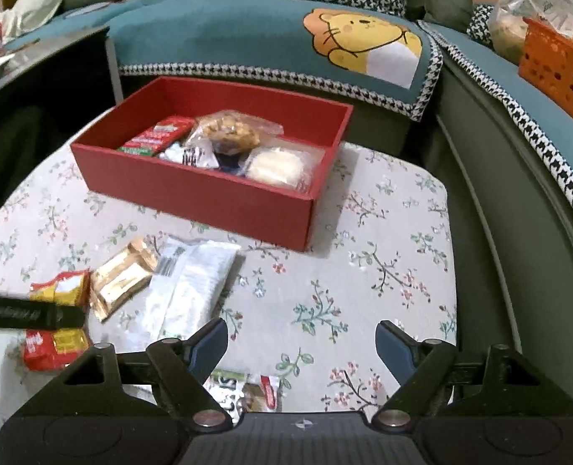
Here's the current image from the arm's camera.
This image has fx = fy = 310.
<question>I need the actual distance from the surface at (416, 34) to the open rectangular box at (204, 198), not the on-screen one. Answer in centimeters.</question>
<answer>52.8</answer>
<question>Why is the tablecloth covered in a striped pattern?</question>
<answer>The tablecloth isn't striped; it has a pattern of small flowers and leafy sprigs.</answer>
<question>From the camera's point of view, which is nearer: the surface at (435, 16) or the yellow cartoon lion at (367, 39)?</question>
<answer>yellow cartoon lion at (367, 39)</answer>
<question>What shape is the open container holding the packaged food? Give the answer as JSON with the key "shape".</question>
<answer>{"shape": "rectangular"}</answer>
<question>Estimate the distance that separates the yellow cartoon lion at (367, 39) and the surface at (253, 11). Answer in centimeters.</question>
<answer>22.5</answer>
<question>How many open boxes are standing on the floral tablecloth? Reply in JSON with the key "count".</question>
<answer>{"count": 1}</answer>
